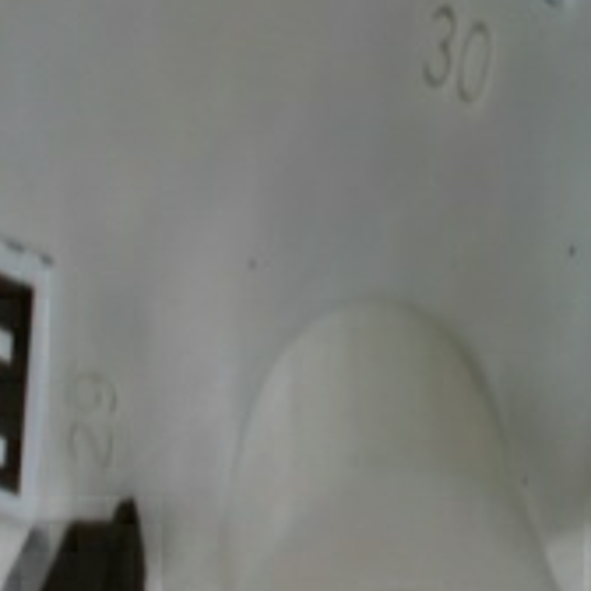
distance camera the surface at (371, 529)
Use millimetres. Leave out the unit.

63

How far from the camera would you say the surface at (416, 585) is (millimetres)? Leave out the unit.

64

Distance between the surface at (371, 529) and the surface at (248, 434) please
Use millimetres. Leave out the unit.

27

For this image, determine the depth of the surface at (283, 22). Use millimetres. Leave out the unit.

74

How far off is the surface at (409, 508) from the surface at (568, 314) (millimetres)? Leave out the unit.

36

